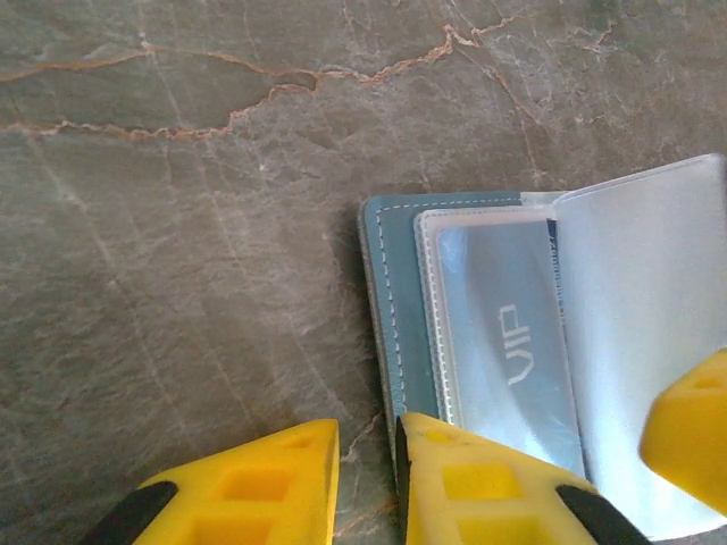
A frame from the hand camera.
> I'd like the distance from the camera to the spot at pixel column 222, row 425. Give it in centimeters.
approx. 8.6 cm
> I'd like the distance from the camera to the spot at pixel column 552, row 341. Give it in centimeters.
approx. 12.6 cm
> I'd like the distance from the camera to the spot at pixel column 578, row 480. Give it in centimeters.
approx. 6.4 cm
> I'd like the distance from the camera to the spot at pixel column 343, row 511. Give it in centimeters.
approx. 9.7 cm
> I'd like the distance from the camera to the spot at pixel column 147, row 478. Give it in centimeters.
approx. 7.8 cm
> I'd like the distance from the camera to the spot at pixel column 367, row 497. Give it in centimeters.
approx. 10.1 cm
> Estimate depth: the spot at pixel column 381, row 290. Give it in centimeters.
approx. 10.0 cm
